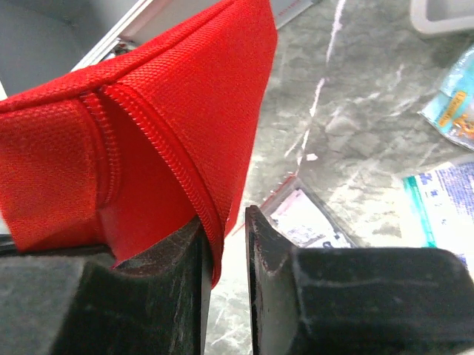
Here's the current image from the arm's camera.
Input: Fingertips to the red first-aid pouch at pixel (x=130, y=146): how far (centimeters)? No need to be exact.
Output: 7
